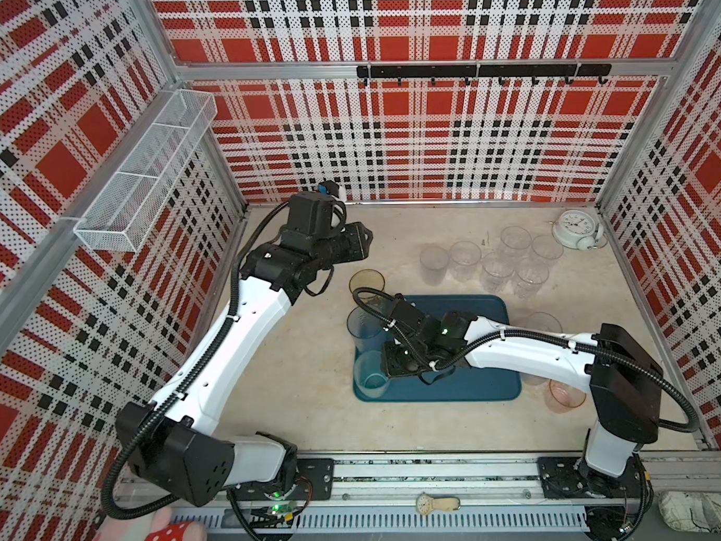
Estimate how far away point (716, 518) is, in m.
0.679
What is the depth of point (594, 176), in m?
1.199
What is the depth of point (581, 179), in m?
1.206
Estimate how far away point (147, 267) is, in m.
0.834
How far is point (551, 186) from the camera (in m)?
1.238
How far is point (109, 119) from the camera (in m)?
0.732
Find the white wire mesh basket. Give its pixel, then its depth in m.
(121, 219), 0.693 m
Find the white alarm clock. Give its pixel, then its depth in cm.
(577, 229), 110.8 cm
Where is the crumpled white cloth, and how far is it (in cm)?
(687, 513), 68.2 cm
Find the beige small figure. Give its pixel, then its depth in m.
(426, 504), 0.708 m
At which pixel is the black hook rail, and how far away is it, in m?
(570, 70), 0.902 m
